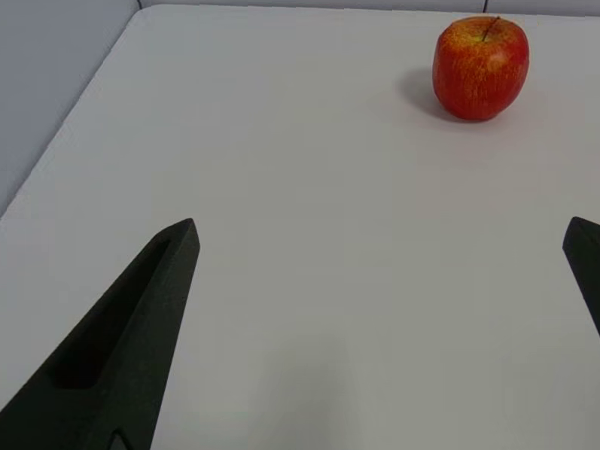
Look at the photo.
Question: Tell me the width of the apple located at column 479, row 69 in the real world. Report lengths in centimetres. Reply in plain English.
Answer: The true width of the apple located at column 479, row 69 is 7.6 centimetres.

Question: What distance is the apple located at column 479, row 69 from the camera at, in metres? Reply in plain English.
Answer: From the lens, the apple located at column 479, row 69 is about 0.380 metres away.

